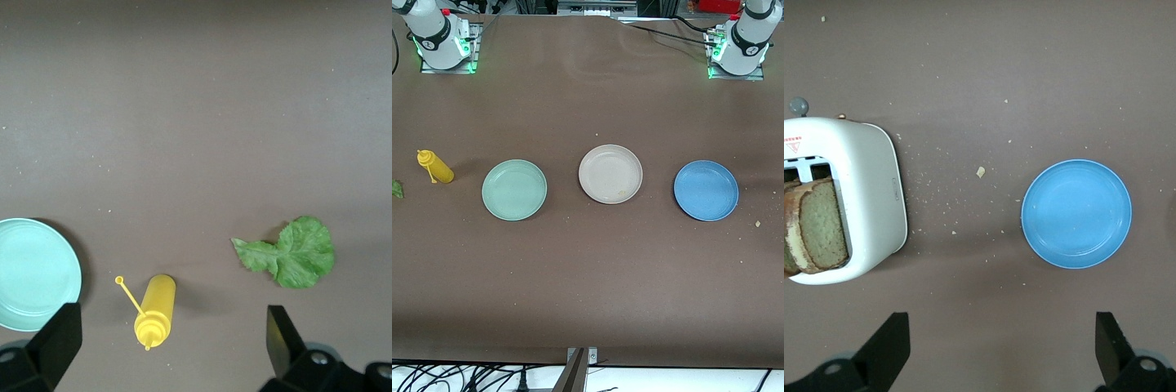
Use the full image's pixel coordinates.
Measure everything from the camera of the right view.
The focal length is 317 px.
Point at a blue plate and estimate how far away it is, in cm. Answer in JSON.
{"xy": [1077, 212], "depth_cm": 57.9}
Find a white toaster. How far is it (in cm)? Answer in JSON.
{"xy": [870, 188], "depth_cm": 43.4}
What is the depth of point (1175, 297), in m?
0.615
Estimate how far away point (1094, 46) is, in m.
0.544
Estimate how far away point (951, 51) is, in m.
0.535
